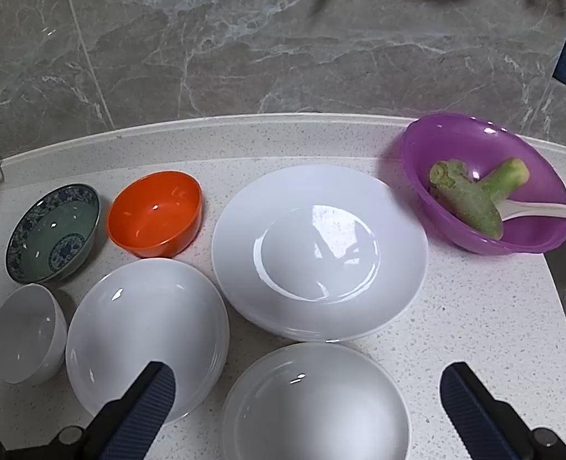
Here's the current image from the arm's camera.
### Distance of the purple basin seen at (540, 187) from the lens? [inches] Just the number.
13.0

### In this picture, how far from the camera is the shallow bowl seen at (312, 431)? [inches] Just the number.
9.5

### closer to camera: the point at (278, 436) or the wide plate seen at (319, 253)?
point at (278, 436)

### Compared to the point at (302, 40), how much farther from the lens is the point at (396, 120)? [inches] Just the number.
2.6

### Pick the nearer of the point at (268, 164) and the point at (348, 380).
point at (348, 380)

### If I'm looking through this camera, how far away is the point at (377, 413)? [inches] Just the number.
9.6

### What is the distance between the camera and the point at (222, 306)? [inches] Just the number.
11.8

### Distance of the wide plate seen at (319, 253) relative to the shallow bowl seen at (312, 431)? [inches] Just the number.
7.1

